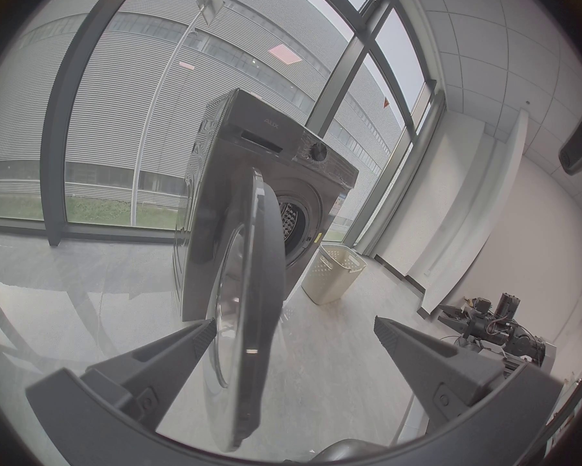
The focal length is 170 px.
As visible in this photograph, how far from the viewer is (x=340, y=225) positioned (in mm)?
2144

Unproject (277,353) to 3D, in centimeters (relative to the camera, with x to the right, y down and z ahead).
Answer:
(-6.4, 54.6, 66.1)

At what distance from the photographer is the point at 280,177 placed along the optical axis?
479 millimetres

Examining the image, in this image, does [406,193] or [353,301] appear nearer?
[353,301]

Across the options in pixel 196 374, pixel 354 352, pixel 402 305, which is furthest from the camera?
pixel 402 305

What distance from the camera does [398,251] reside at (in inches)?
92.75

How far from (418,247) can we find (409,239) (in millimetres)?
176

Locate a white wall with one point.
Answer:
(499, 201)

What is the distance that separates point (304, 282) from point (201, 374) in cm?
83.8

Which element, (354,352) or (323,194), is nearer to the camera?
(323,194)

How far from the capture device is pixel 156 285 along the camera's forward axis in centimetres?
65.8

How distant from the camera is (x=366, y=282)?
172.7 centimetres

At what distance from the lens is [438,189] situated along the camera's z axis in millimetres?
1912

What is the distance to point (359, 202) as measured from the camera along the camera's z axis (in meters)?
2.123

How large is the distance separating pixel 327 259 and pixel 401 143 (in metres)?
2.063

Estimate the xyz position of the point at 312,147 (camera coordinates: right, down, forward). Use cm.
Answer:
(6.4, -25.9, 47.3)

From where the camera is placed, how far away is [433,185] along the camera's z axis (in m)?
1.947

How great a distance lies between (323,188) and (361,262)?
825 mm
